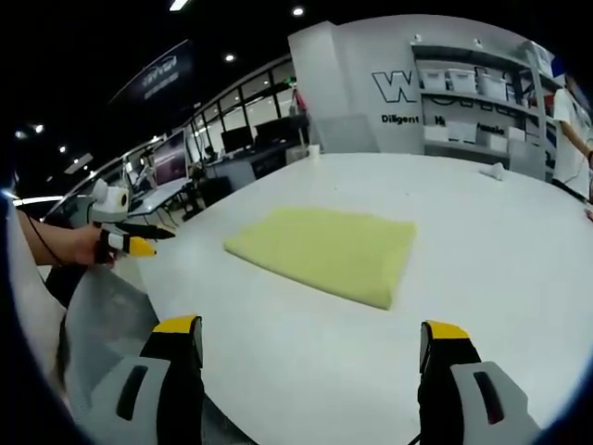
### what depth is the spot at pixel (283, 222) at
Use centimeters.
I'd estimate 47.6 centimeters.

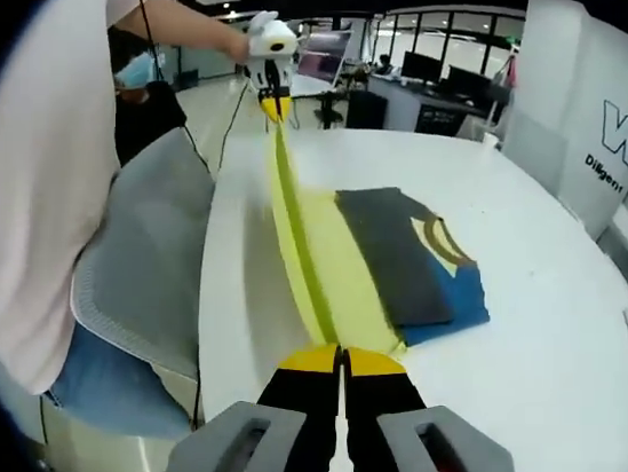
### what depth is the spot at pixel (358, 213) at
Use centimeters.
I'd estimate 44.5 centimeters.

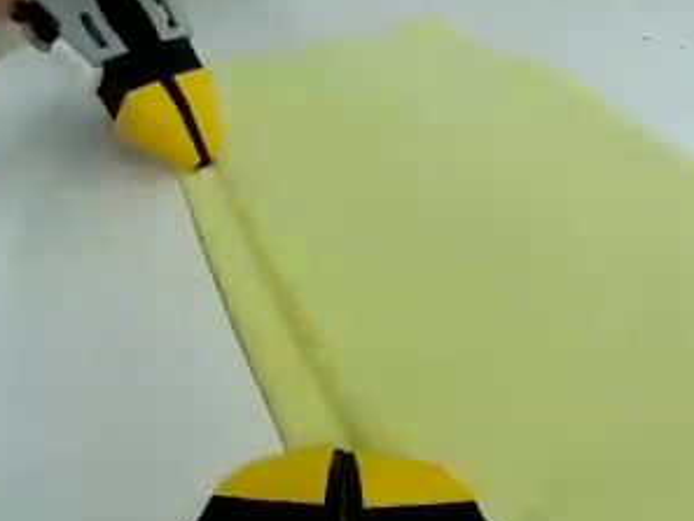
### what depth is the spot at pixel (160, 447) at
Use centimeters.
I'd estimate 13.1 centimeters.

